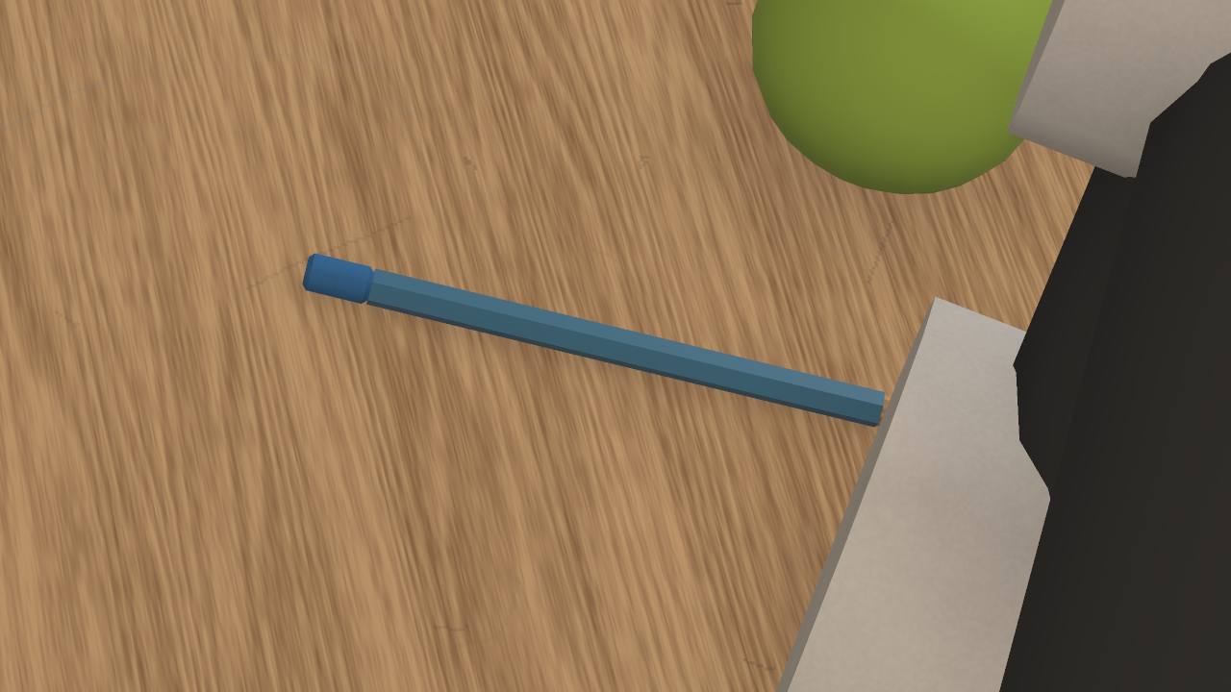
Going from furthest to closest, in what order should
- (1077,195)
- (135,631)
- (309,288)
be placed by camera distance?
1. (1077,195)
2. (309,288)
3. (135,631)

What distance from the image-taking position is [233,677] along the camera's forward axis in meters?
0.817

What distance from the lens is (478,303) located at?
34.80 inches

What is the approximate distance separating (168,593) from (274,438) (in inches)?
1.80

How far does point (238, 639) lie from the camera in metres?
0.823

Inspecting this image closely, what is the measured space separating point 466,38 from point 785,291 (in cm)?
9.1

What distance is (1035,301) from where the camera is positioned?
93.1cm

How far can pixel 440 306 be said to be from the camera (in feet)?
2.897

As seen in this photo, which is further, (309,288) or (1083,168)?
(1083,168)

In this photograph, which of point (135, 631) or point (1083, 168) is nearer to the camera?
point (135, 631)

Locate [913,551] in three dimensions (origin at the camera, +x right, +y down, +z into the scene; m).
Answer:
(0.039, 0.027, 0.573)

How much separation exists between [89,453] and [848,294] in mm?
170

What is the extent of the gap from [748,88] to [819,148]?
0.042 metres

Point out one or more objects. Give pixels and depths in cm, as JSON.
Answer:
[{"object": "pencil", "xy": [593, 340], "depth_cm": 88.5}]

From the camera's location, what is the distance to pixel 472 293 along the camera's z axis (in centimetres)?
88.5

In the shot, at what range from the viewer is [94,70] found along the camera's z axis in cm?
91.4

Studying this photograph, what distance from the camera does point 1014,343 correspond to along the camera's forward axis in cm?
60.1

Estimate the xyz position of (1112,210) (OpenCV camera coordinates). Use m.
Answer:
(0.064, -0.018, 0.568)
